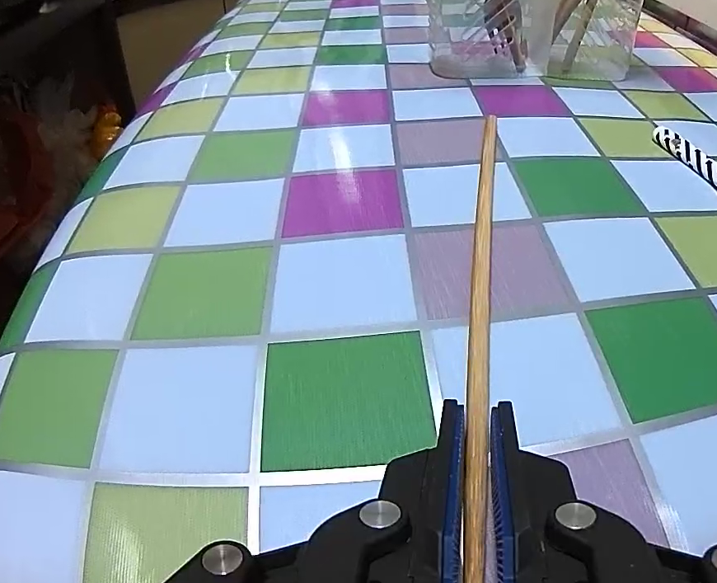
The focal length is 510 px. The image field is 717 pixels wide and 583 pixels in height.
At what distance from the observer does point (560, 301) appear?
0.158 meters

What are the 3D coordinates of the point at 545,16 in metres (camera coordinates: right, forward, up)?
(0.112, 0.276, 0.179)

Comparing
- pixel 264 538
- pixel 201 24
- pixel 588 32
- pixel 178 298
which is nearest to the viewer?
pixel 264 538

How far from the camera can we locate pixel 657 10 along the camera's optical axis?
0.469m

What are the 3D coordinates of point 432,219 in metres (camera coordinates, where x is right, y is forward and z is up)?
(0.029, 0.196, 0.028)

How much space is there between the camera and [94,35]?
0.756 meters

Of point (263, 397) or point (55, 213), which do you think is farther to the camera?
point (55, 213)

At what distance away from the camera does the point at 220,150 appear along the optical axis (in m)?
0.250

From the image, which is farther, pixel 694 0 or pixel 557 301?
pixel 694 0

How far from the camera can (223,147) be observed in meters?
0.253

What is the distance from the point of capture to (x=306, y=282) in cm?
17.7

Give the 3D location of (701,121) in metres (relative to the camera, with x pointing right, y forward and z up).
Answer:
(0.208, 0.250, 0.109)

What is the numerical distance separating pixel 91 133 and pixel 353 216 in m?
0.892

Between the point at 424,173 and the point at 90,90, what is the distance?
906 millimetres

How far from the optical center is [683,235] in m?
0.175

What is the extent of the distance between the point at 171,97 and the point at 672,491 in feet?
1.129

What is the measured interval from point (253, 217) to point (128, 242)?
5.7cm

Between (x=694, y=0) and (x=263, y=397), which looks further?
(x=694, y=0)

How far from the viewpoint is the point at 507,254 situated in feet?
0.583

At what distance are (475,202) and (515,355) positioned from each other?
0.080 meters

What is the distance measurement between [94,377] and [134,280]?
1.76 inches

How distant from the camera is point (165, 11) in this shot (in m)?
0.779

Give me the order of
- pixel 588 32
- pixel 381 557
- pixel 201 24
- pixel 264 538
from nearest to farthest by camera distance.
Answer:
pixel 381 557
pixel 264 538
pixel 588 32
pixel 201 24
